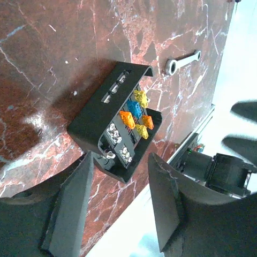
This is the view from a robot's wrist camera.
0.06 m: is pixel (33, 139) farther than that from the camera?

Yes

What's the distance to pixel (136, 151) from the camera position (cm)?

22.9

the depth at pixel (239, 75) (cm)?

61.1

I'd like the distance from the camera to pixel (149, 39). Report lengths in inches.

9.1

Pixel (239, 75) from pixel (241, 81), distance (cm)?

1.9

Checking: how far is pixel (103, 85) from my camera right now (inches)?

7.0

